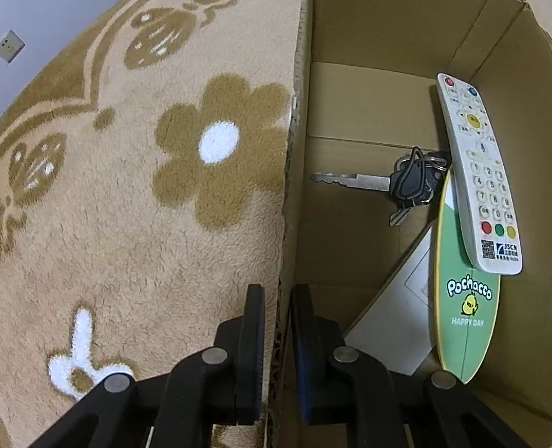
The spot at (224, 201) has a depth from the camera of 21 centimeters.
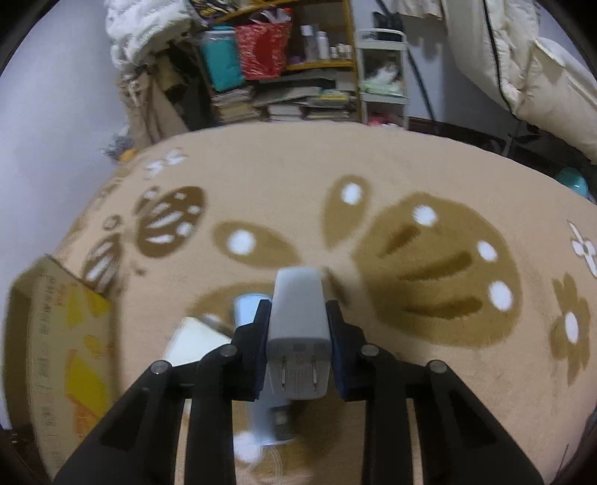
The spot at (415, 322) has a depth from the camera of 15 centimeters.
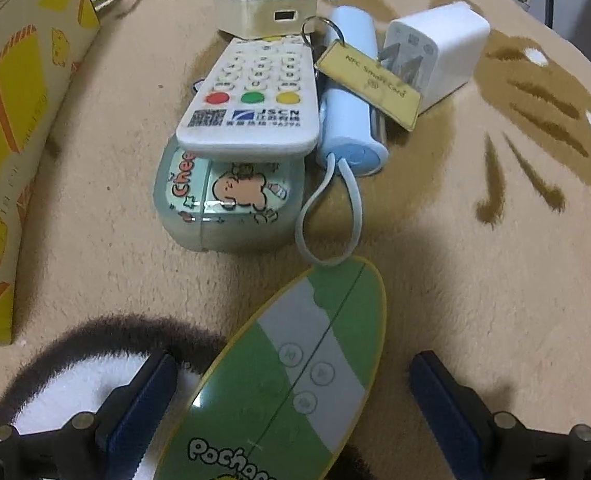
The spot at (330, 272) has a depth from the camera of 11 centimeters.
